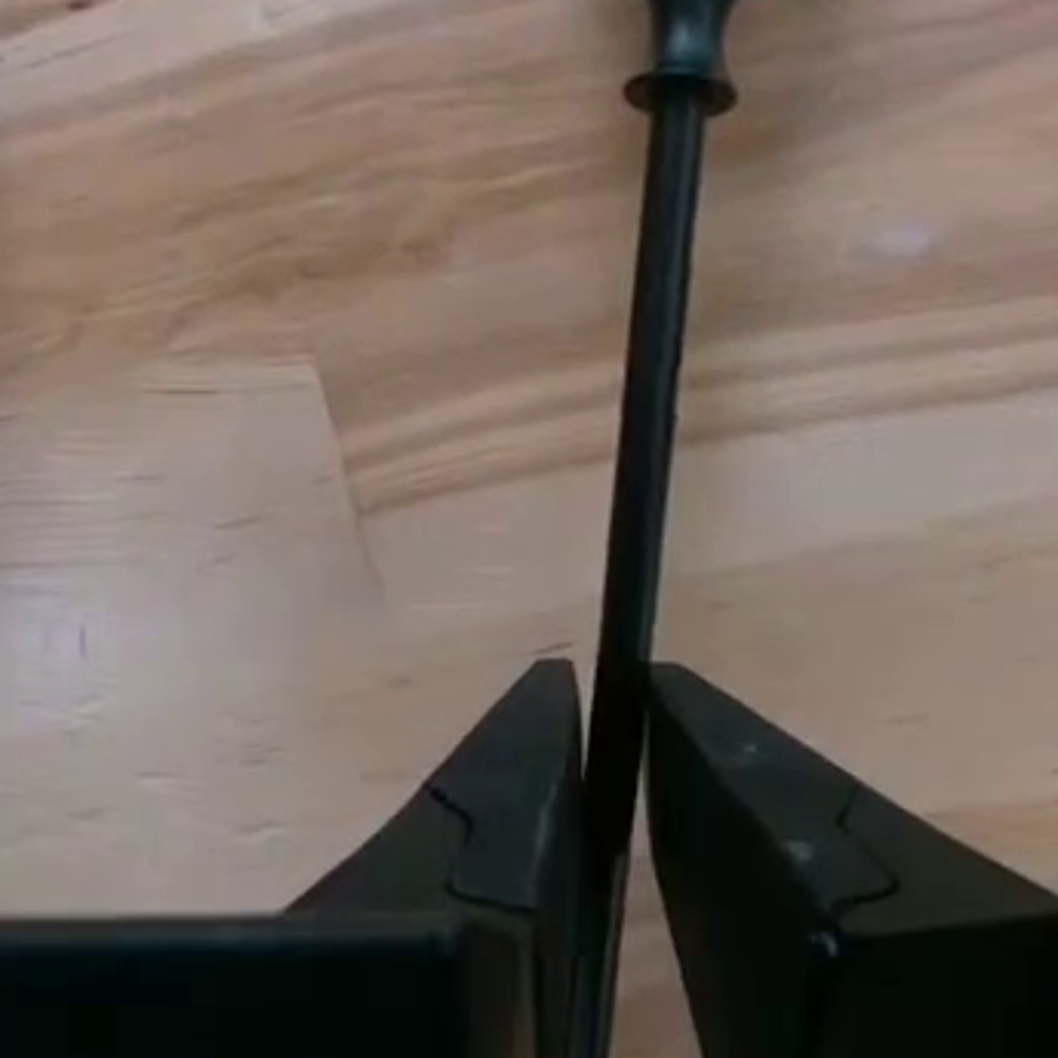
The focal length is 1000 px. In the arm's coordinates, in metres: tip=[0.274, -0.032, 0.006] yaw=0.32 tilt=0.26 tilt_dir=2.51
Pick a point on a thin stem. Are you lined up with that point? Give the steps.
Thin stem: pixel (625, 573)
Spot straight below the gripper: (636, 649)
Offset right in the image ≈ 0.000 m
Offset up in the image ≈ 0.015 m
Image right, in the arm's axes = (cos(yaw), sin(yaw)) = (cos(0.32), sin(0.32)) = (0.949, 0.315)
Image up, in the arm's axes = (-sin(yaw), cos(yaw)) = (-0.315, 0.949)
Move = offset right · image right + offset up · image up = 0.000 · (0.949, 0.315) + 0.015 · (-0.315, 0.949) = (-0.005, 0.014) m
Target = tip + move = (0.274, -0.032) + (-0.005, 0.014) = (0.269, -0.018) m
Distance to move = √((-0.005)² + 0.014²) = 0.015 m
Lined up (within 0.02 m)? 0.015 < 0.02, so yes
